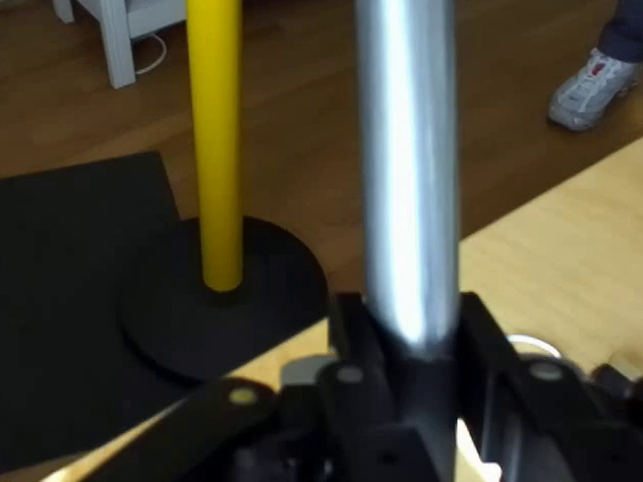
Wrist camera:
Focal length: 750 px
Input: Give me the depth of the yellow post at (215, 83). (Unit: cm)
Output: 87.8
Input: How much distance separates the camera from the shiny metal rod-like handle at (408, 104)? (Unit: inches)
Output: 5.5
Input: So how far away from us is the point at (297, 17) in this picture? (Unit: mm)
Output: 1829
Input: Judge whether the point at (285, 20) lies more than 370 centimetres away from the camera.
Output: Nope
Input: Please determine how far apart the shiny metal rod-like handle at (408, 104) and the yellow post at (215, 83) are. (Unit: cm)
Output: 76.8
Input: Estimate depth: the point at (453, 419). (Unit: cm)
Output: 15.7
